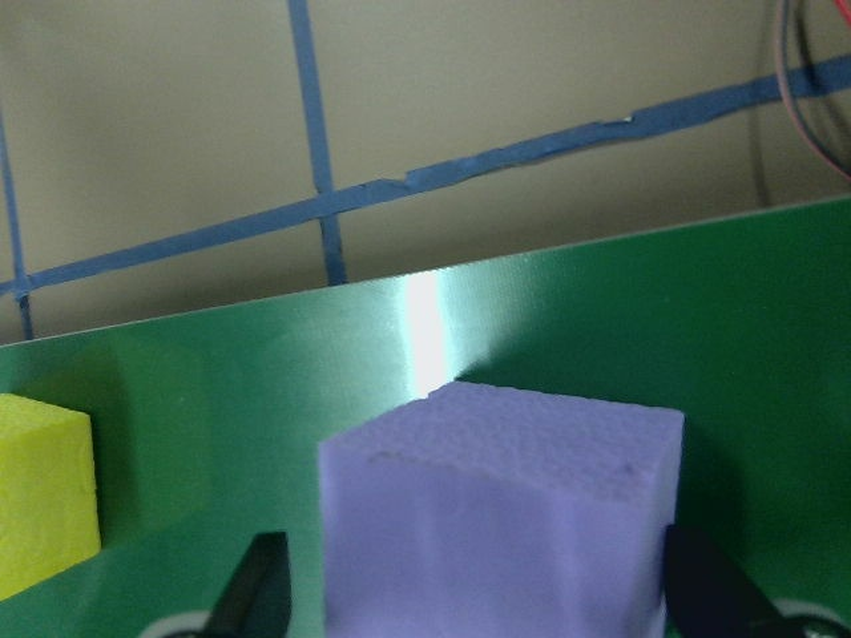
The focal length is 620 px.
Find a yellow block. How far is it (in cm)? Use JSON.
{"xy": [48, 508], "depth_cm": 24.2}
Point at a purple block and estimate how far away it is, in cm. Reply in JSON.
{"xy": [492, 512], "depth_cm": 11.7}
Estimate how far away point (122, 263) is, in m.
0.344
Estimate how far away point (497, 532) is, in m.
0.117
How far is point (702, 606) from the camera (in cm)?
12.5
